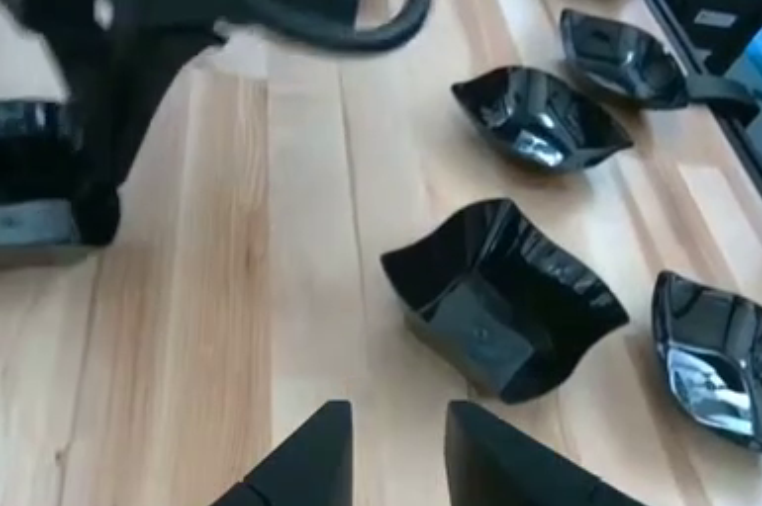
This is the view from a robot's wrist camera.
Prompt: Does the dark pointed plate at (509,307) fit in 40 mm of space side to side?
Response: Nope.

Prompt: Determine whether the pointed leaf-shaped plate at (541,121) is wider than 48 mm.
Response: Yep.

Prompt: camera to the pointed leaf-shaped plate at (541,121) distance pls
Report lengths in mm. Number only.
Response: 367

Prompt: Range to the dark pointed plate at (509,307) in mm? Number only.
Response: 308

